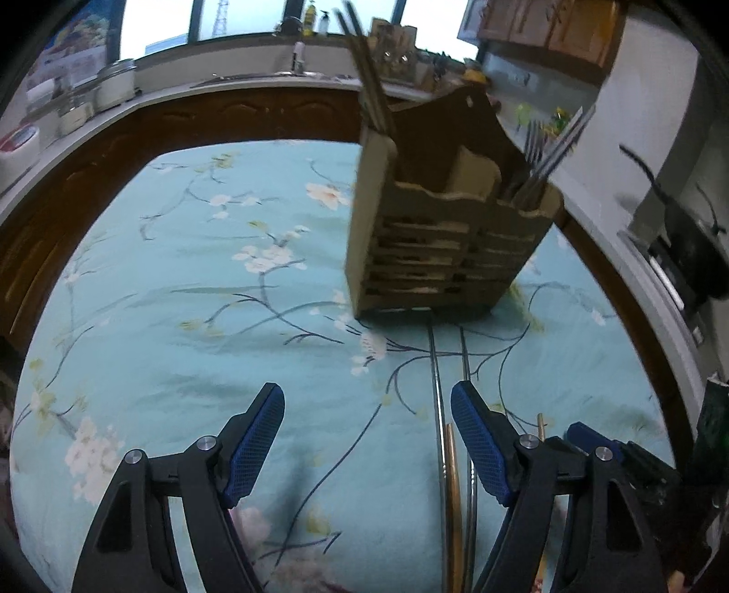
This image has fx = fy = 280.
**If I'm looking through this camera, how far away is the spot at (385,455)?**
roughly 16.2 centimetres

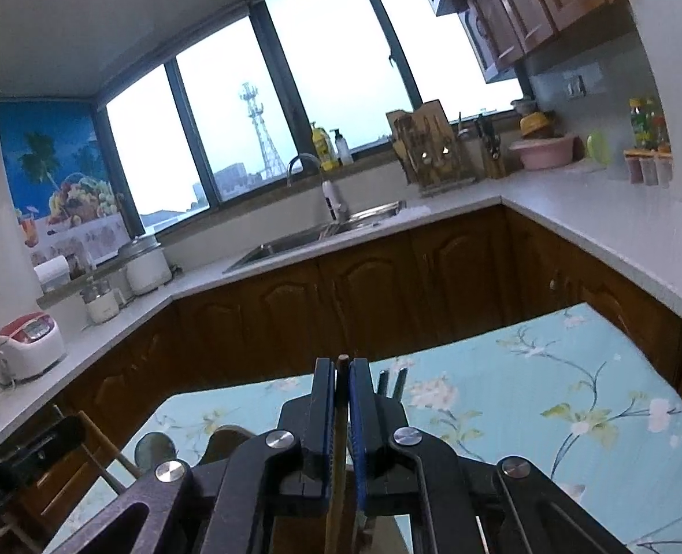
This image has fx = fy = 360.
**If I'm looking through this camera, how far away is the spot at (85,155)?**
roughly 180.9 centimetres

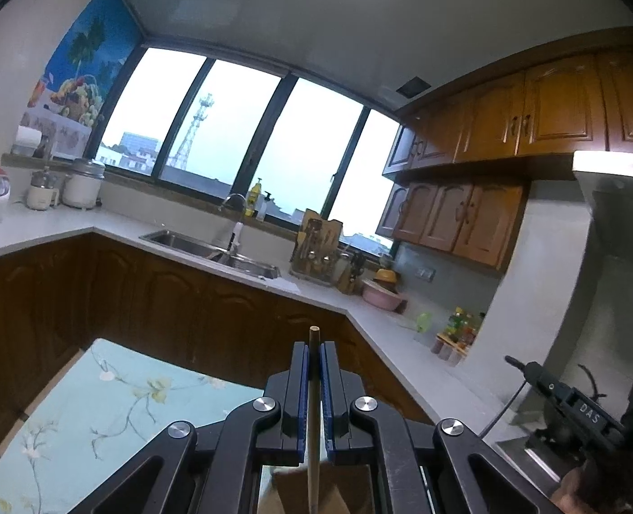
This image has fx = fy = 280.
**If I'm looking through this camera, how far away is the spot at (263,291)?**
roughly 131.4 centimetres

